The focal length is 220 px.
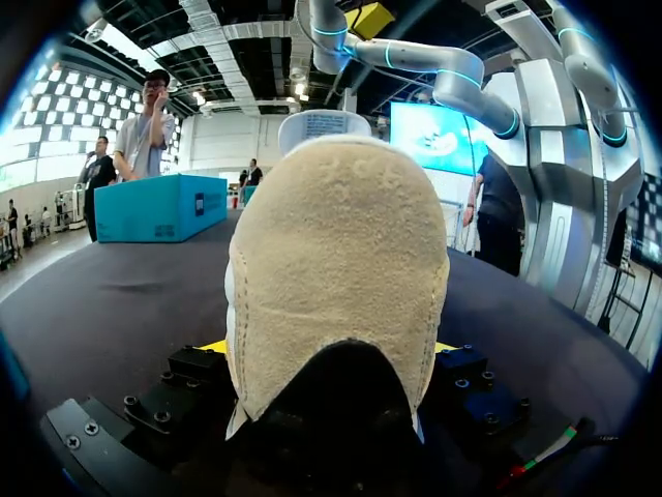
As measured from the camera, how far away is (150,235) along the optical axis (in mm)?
353

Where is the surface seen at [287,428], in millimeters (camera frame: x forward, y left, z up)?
(42, 11, -44)

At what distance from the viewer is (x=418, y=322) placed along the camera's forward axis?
0.057m

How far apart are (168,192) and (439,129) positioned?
202.7 cm

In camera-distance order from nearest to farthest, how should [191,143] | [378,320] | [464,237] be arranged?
[378,320], [464,237], [191,143]

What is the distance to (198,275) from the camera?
242 millimetres

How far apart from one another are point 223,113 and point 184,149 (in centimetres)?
175.6

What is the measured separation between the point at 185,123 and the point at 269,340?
27.053ft

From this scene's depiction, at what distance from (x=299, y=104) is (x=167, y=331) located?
7.169m

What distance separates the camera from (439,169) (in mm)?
1665

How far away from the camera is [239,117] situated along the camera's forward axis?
566.9cm

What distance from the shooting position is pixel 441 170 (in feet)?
5.479

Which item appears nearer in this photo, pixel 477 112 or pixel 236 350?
pixel 236 350

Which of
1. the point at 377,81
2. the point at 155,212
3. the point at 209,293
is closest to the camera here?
the point at 209,293

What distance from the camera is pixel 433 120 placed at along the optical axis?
1.541m

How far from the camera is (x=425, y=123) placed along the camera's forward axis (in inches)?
62.47

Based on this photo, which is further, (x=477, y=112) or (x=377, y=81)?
(x=377, y=81)

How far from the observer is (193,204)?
0.423 meters

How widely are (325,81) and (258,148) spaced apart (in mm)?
2956

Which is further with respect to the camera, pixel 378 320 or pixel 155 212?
pixel 155 212

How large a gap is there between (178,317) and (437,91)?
65.9cm

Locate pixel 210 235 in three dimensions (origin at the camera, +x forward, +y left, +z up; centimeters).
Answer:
(45.0, 27.2, 4.1)

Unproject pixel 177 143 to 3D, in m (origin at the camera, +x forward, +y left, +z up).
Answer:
(5.285, 5.034, 3.650)
